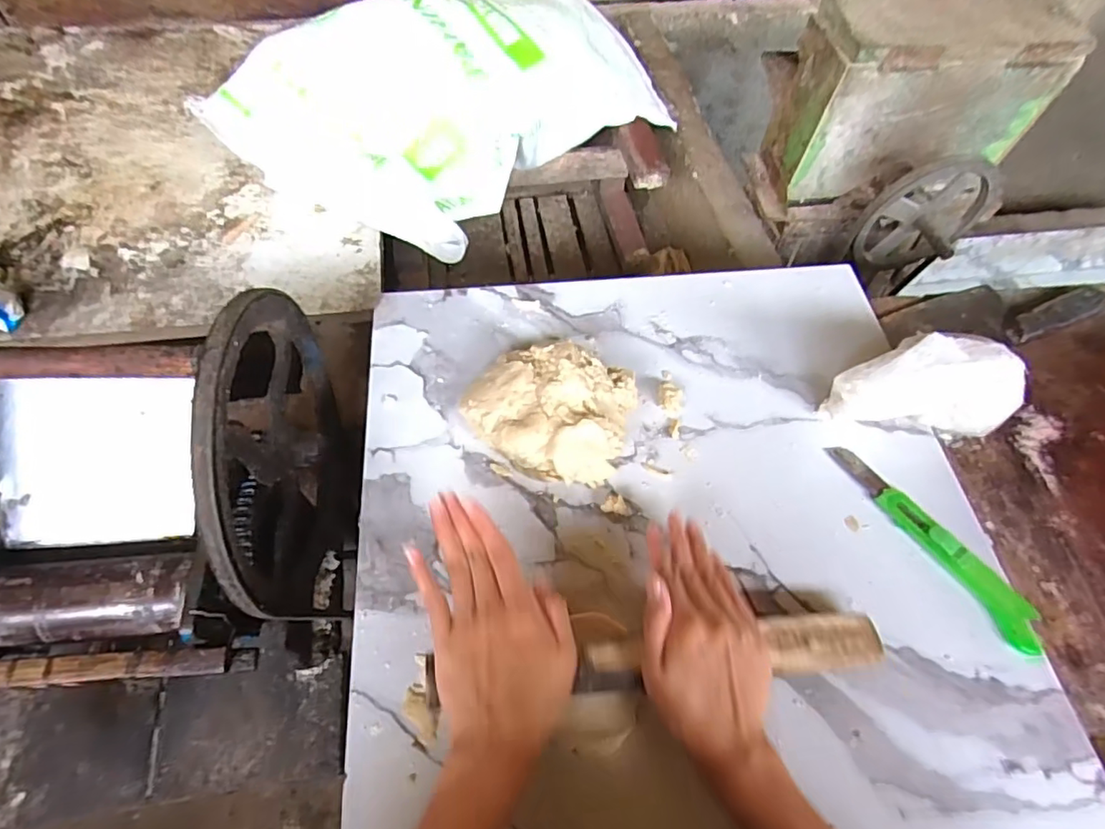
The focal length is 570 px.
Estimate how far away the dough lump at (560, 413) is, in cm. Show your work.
Endpoints: (480, 376), (624, 455)
Real size ≈ 13.4 cm
Size in the image = √((624 - 480)² + (455 - 376)²) = 164 px
Depth = focal length · real size / size in the image = 570 · 13.4 / 164 = 46.6 cm
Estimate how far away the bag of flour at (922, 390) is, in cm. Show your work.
Endpoints: (834, 377), (1024, 403)
Real size ≈ 15.5 cm
Size in the image = √((1024 - 834)² + (403 - 377)²) = 192 px
Depth = focal length · real size / size in the image = 570 · 15.5 / 192 = 46.0 cm
